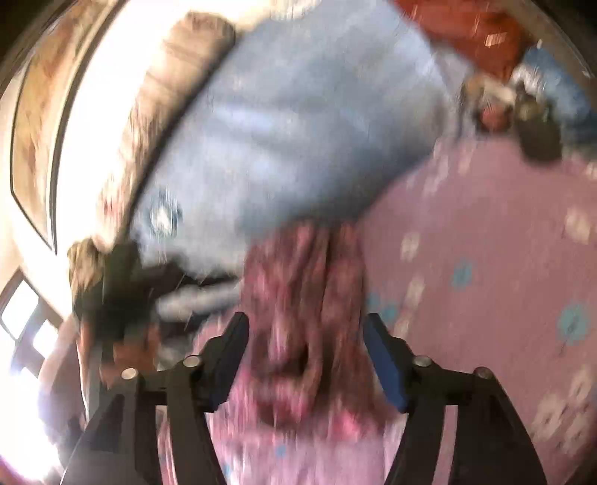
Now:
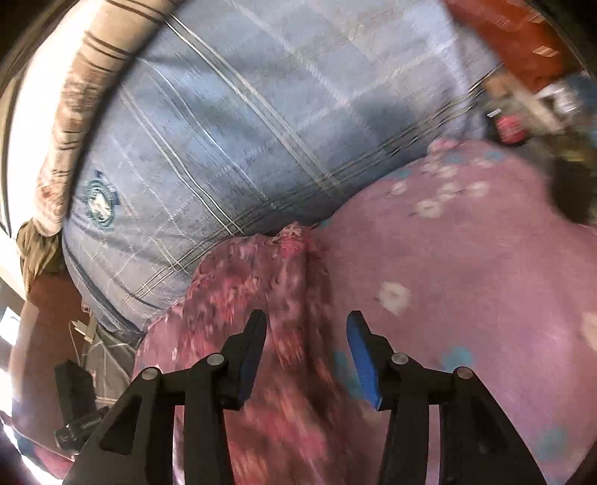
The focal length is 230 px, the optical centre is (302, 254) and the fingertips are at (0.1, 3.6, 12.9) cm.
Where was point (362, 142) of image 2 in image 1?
[378, 155]
